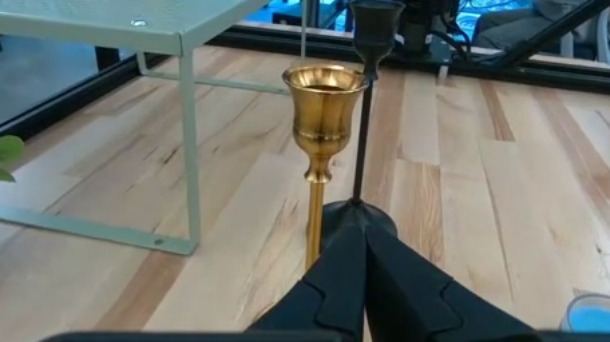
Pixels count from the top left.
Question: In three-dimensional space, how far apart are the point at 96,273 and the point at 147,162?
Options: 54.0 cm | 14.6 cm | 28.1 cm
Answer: 14.6 cm

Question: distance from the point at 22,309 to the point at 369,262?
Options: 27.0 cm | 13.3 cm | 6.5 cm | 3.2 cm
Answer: 27.0 cm

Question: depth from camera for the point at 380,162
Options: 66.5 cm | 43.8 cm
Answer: 43.8 cm

